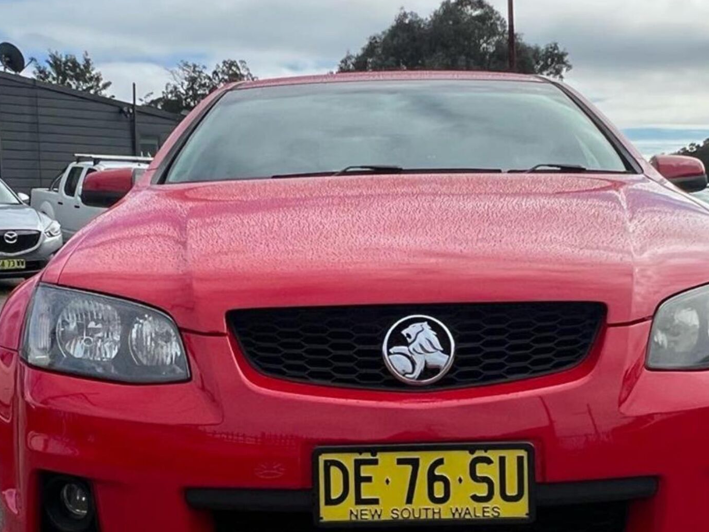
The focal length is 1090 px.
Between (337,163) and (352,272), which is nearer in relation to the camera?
(352,272)

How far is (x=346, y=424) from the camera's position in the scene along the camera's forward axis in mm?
1958

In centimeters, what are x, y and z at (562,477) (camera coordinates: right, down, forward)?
(38, 38, 195)

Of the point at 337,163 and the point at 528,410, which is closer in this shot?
the point at 528,410

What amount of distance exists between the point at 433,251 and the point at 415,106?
1391 millimetres

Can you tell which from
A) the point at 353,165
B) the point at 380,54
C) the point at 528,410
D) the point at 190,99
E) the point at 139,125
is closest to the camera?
the point at 528,410

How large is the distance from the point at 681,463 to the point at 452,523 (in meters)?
0.44

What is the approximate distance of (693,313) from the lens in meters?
2.14

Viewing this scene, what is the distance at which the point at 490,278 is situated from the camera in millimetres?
2103

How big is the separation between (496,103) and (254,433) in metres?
1.89

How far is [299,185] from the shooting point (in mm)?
2842

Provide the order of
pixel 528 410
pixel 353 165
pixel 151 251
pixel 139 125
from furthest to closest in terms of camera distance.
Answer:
pixel 139 125 → pixel 353 165 → pixel 151 251 → pixel 528 410

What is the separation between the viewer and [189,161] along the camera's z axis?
10.8 feet

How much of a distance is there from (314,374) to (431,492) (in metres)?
0.31

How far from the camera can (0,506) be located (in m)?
2.67

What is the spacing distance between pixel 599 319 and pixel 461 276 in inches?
10.9

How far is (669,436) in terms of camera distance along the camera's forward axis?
6.50 ft

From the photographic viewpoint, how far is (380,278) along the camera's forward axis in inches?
82.6

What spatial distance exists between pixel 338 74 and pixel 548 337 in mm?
2247

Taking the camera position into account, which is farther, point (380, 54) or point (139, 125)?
point (380, 54)

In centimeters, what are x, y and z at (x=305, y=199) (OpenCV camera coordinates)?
(-12, -16, 265)

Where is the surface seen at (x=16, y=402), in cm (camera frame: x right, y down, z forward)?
(-68, 28, 224)

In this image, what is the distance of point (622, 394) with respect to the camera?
6.53 ft
